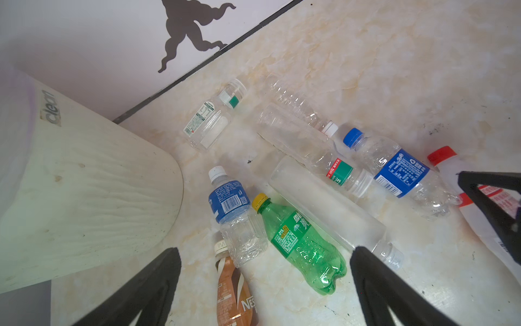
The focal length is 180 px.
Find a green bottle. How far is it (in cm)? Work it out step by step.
Location: (301, 242)
Edge pixels: (282, 255), (313, 227)
Span in the image = √((313 − 282)² + (255 − 227)²) = 42 px
Physical span ≈ 5.9 cm
Distance = focal length × physical span ÷ span in the image = 180 × 5.9 ÷ 42 = 25.3 cm
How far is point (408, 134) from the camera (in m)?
0.31
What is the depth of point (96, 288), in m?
0.39
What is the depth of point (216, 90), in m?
0.45
